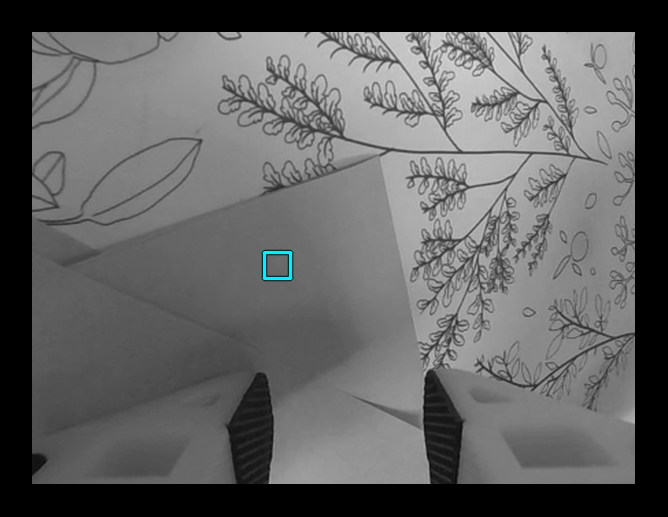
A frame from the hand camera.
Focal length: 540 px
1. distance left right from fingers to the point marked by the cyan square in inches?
left 0.5 inches
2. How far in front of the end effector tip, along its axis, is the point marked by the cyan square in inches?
about 0.4 inches
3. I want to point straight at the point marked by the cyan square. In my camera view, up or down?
up
